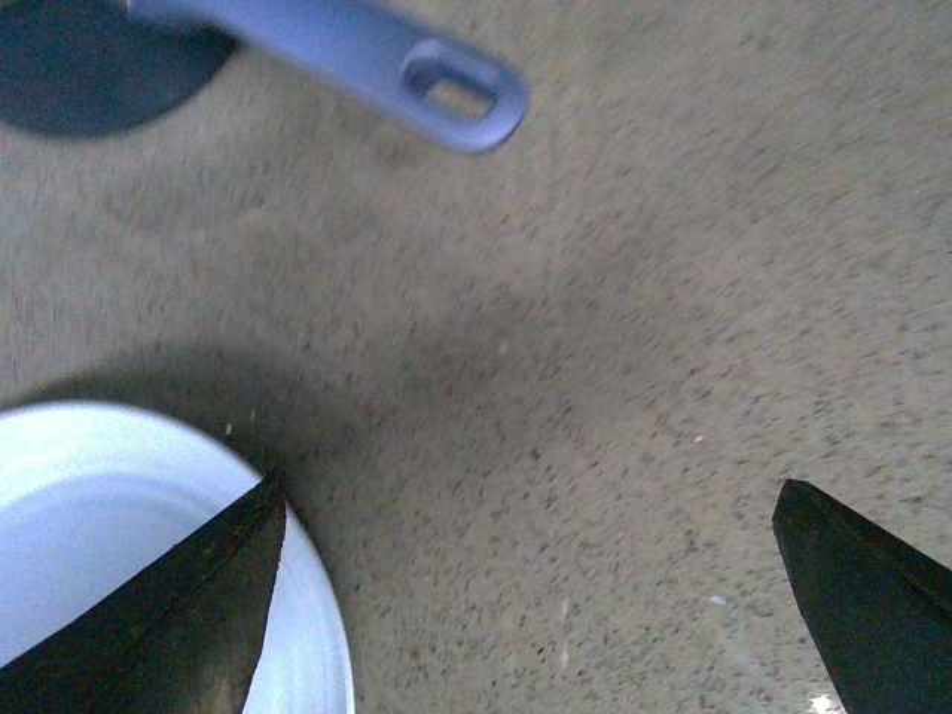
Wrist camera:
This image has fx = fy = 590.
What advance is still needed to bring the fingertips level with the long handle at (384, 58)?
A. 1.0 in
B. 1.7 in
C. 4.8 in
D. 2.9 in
C
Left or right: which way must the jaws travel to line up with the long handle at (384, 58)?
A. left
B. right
A
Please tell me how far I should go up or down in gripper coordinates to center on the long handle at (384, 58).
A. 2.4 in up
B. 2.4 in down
A
